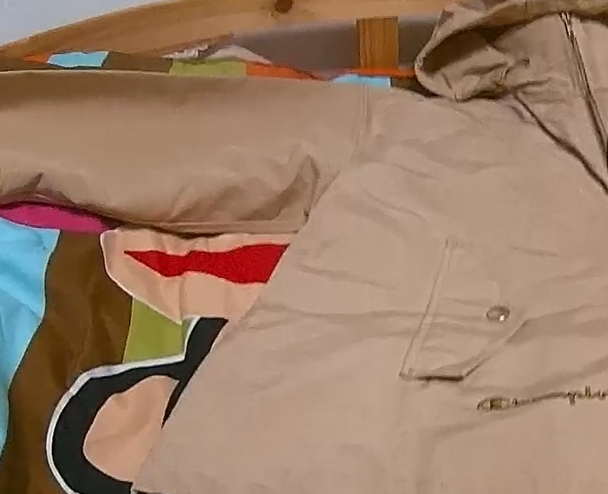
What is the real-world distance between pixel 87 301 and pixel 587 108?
1.575 feet

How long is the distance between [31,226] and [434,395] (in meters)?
0.303

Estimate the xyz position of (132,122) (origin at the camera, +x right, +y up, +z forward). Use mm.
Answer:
(-147, 109, 499)

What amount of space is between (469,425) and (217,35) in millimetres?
549

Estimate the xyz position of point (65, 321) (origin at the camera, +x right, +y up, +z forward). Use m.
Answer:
(-0.147, -0.038, 0.350)

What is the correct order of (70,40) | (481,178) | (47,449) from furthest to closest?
(70,40)
(481,178)
(47,449)

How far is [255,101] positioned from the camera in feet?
1.829

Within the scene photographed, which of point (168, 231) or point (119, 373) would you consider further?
point (168, 231)

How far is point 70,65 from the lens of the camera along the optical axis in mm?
557

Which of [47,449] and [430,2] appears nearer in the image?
[47,449]

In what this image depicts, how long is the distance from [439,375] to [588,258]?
0.184m

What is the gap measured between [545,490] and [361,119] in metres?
0.425

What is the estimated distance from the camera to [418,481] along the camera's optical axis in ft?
0.851

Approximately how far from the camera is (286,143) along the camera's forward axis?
1.730 ft

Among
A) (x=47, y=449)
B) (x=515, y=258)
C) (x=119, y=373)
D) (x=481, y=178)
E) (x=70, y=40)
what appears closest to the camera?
(x=47, y=449)

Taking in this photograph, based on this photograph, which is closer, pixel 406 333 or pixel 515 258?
pixel 406 333

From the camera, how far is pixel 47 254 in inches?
15.09

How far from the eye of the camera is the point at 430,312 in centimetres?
38.7

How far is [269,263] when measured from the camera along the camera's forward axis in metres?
0.453

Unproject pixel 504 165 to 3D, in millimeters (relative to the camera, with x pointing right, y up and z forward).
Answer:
(173, 76, 519)

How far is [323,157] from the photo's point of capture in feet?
1.689

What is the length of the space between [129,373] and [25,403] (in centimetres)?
7.0

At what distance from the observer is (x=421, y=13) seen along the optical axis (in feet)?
2.248
